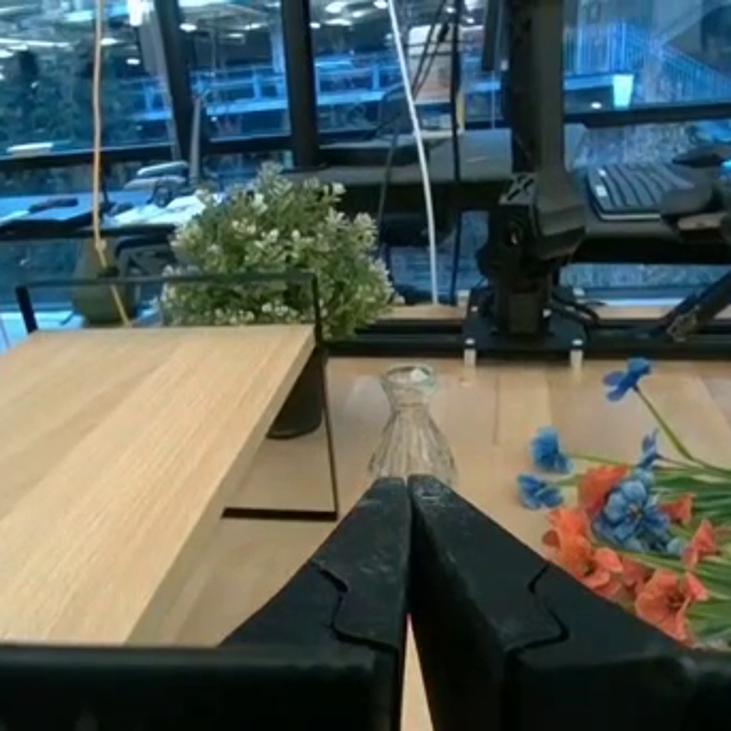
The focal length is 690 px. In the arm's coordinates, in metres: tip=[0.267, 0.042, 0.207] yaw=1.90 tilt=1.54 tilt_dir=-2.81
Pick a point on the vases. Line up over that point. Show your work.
Vases: at (410, 435)
Spot straight below the gripper: below the image
Error right in the image ≈ 0.036 m
Error up in the image ≈ 0.310 m
Image right, in the arm's axes = (cos(yaw), sin(yaw)) = (cos(1.90), sin(1.90)) = (-0.323, 0.946)
Image up, in the arm's axes = (-sin(yaw), cos(yaw)) = (-0.946, -0.323)
Move = error right * image right + error up * image up = 0.036 * (-0.323, 0.946) + 0.310 * (-0.946, -0.323) = (-0.305, -0.066) m
Target = tip + move = (0.267, 0.042) + (-0.305, -0.066) = (-0.038, -0.024) m
Distance to move = sqrt((-0.305)^2 + (-0.066)^2) = 0.312 m
Lined up before moving (within 0.02 m)? 0.312 >= 0.02, so no
